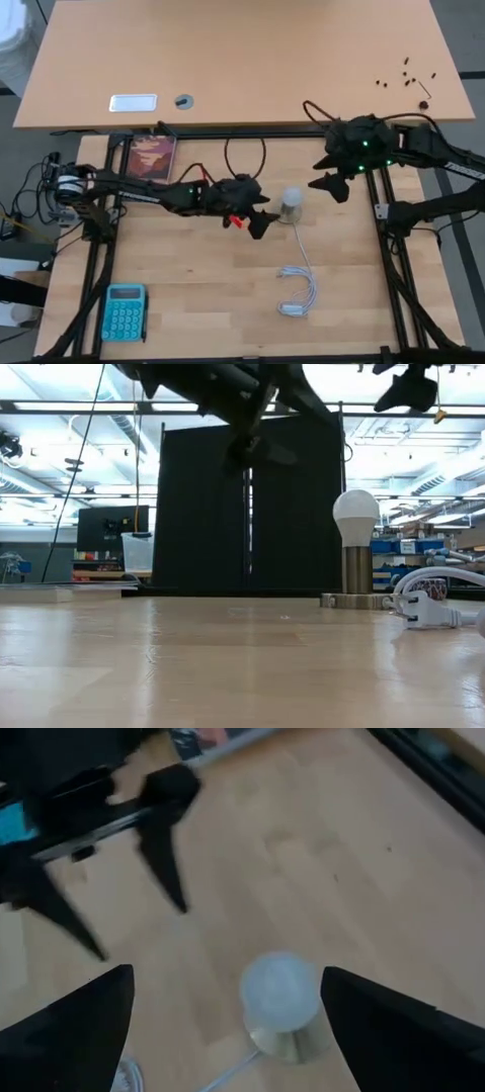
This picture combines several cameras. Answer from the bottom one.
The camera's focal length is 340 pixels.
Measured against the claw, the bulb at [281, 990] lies right.
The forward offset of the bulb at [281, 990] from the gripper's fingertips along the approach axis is 121mm.
